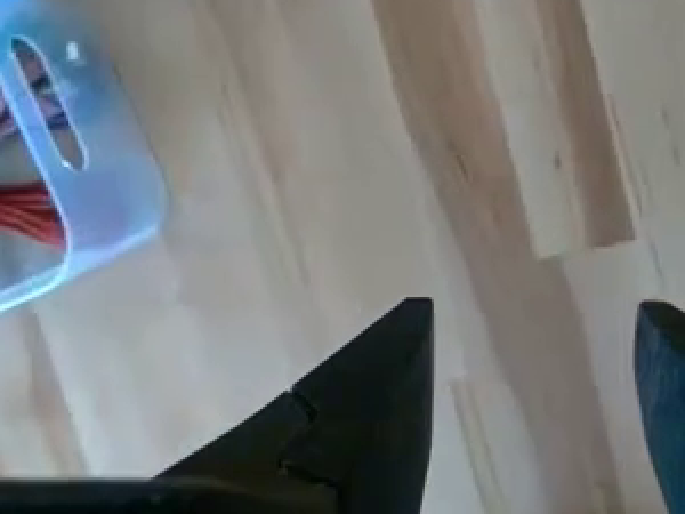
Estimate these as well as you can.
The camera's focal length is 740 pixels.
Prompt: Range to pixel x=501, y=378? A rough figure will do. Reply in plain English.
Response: Pixel x=501, y=378 has a depth from the camera of 34 cm.

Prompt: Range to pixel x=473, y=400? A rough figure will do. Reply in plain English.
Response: Pixel x=473, y=400 has a depth from the camera of 35 cm.

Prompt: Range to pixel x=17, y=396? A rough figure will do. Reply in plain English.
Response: Pixel x=17, y=396 has a depth from the camera of 44 cm.

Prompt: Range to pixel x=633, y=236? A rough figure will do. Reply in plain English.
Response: Pixel x=633, y=236 has a depth from the camera of 31 cm.

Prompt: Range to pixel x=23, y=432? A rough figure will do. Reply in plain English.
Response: Pixel x=23, y=432 has a depth from the camera of 45 cm.

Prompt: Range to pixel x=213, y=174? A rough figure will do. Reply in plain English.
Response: Pixel x=213, y=174 has a depth from the camera of 37 cm.

